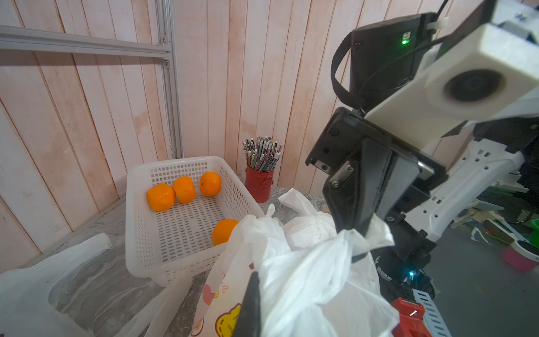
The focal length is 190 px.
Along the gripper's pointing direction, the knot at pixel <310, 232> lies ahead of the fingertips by 18 cm.
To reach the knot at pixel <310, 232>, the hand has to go right.
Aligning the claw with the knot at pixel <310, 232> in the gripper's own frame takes 8 cm to the right and 14 cm down.
